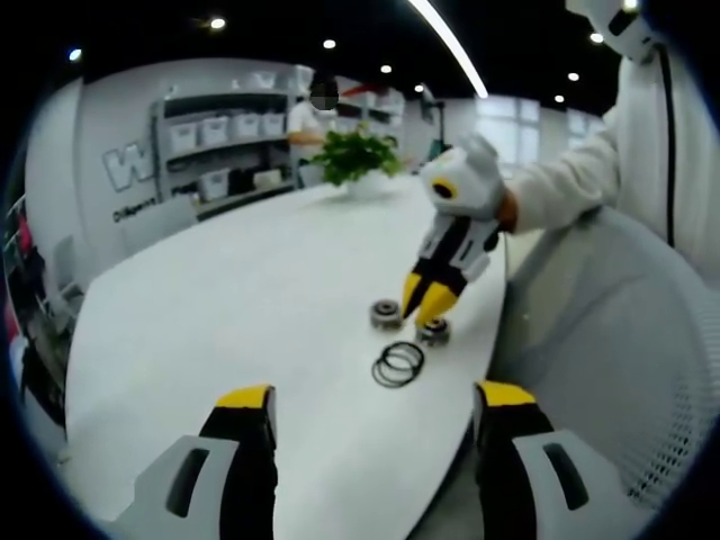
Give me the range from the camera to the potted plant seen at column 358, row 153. 830 mm
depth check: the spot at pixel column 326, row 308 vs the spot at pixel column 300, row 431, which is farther the spot at pixel column 326, row 308
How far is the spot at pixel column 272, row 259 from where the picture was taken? 493 mm
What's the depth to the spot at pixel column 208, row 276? 443 mm
